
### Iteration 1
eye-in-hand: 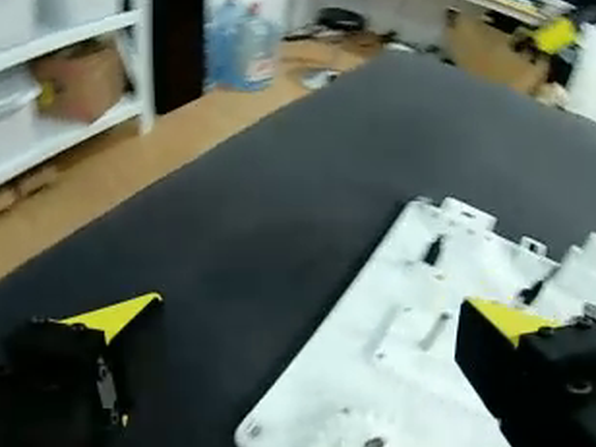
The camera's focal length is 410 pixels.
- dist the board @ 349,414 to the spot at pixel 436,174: 0.326 m

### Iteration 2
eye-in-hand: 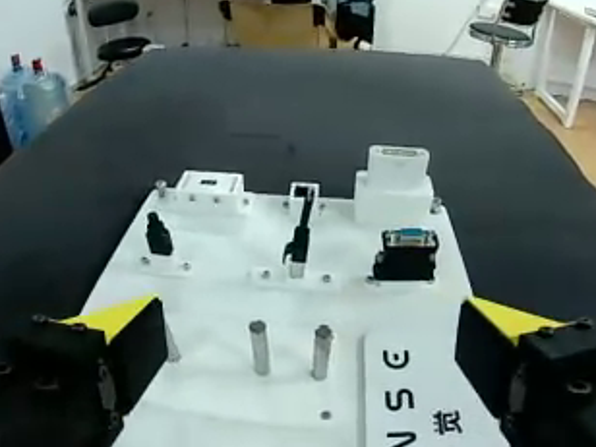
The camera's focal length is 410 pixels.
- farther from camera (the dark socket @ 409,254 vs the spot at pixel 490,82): The spot at pixel 490,82
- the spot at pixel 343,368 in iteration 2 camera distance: 0.216 m
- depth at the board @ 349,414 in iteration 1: 0.238 m
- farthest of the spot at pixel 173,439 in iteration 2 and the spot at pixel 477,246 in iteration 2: The spot at pixel 477,246 in iteration 2
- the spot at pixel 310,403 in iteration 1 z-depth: 0.249 m
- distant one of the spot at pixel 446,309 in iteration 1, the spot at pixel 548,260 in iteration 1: The spot at pixel 548,260 in iteration 1
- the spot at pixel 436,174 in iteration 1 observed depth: 0.473 m
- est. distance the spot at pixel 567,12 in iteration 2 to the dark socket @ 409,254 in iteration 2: 2.658 m
